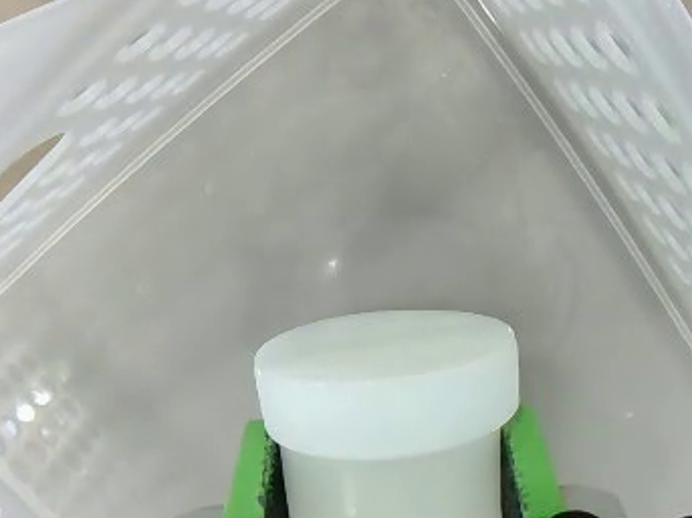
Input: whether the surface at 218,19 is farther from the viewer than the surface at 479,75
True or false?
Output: False
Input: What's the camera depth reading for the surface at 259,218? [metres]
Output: 0.165 metres
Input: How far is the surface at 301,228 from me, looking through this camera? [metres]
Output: 0.165 metres
